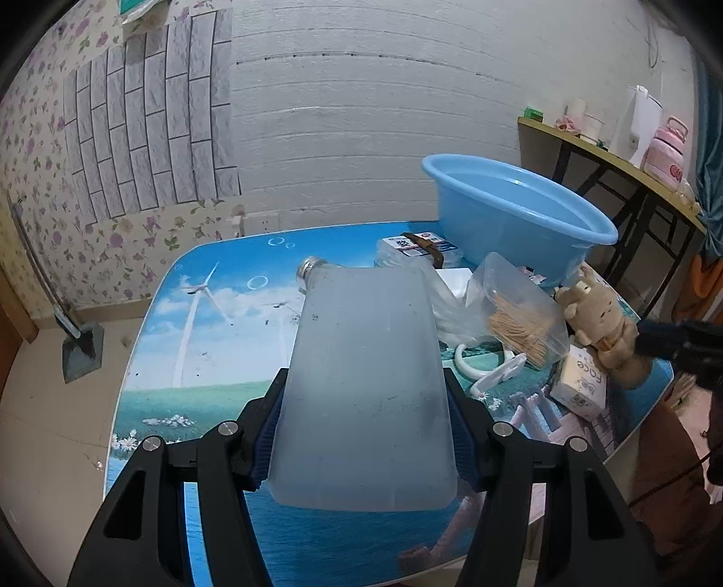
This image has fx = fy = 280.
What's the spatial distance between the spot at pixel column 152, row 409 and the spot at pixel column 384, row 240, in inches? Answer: Roughly 9.8 inches.
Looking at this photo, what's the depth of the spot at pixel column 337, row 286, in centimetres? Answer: Roughly 12.9 centimetres.
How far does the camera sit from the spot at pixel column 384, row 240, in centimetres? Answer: Roughly 26.0 centimetres.
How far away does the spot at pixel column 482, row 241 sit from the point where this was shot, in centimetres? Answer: Roughly 25.0 centimetres.
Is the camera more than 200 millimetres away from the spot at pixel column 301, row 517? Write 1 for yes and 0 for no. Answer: 0
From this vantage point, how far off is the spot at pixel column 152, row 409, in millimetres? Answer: Roughly 145 millimetres.
